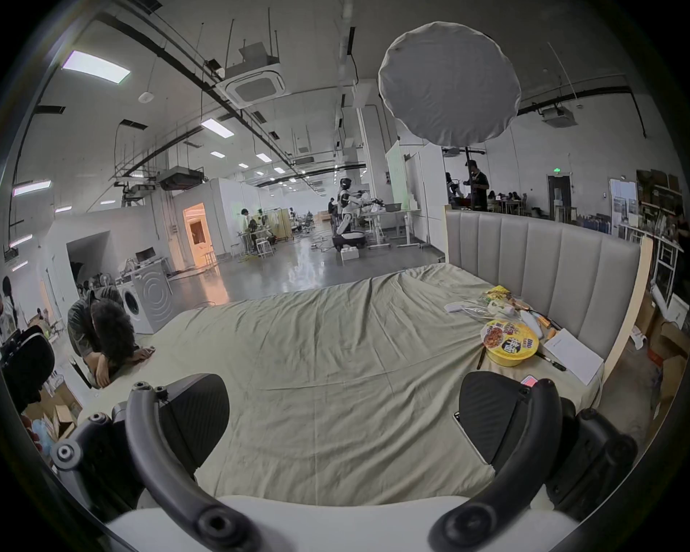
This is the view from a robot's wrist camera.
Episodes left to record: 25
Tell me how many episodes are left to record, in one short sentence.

There are 25 episodes left to record.

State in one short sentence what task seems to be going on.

The robot seems to be set up to tidy the bed or clear the items lying on it.

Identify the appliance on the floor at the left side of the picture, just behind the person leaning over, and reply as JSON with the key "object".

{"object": "washing machine"}

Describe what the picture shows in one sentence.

A fisheye view from a robot shows its two dark arms in front of a bed with a wrinkled green sheet and a grey padded headboard, in a large workshop-like room with people and equipment in the background.

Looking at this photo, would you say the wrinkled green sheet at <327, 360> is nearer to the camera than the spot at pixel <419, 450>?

no

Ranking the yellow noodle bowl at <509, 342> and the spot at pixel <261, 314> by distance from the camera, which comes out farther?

spot at pixel <261, 314>

